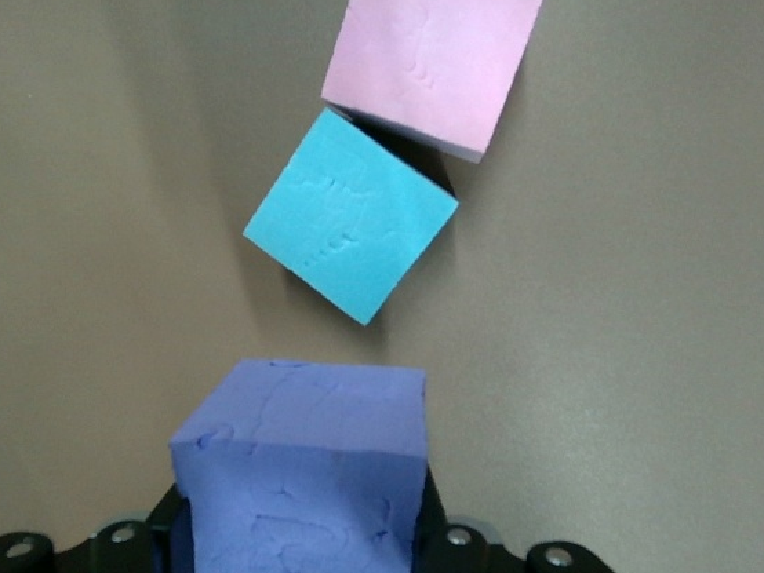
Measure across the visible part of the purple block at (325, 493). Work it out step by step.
Physical span ≈ 5.9 cm
Edge pixels: (182, 493), (421, 493)
Apparent span = 421 − 182 = 239 px
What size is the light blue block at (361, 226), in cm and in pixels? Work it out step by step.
Physical span ≈ 5.9 cm
Edge pixels: (286, 170), (411, 264)
Apparent span = √((411 − 286)² + (264 − 170)²) = 156 px
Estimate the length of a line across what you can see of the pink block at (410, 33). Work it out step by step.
Physical span ≈ 6.2 cm
Edge pixels: (346, 11), (516, 70)
Apparent span = √((516 − 346)² + (70 − 11)²) = 180 px
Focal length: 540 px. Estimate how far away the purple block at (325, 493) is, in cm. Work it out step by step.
Distance = focal length × physical span ÷ apparent span = 540 × 5.9 ÷ 239 = 13.3 cm
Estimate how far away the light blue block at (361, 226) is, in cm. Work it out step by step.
Distance = focal length × physical span ÷ apparent span = 540 × 5.9 ÷ 156 = 20.4 cm
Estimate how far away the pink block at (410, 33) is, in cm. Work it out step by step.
Distance = focal length × physical span ÷ apparent span = 540 × 6.2 ÷ 180 = 18.6 cm
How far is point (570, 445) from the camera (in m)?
0.26
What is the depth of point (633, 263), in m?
0.24
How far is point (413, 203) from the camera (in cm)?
19.6
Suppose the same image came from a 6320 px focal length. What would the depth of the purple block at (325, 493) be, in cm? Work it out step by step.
Distance = focal length × physical span ÷ apparent span = 6320 × 5.9 ÷ 239 = 156.0 cm
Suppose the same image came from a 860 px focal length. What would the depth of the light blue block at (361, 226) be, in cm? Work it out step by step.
Distance = focal length × physical span ÷ apparent span = 860 × 5.9 ÷ 156 = 32.5 cm
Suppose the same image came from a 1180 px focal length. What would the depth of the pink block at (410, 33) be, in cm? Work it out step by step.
Distance = focal length × physical span ÷ apparent span = 1180 × 6.2 ÷ 180 = 40.6 cm
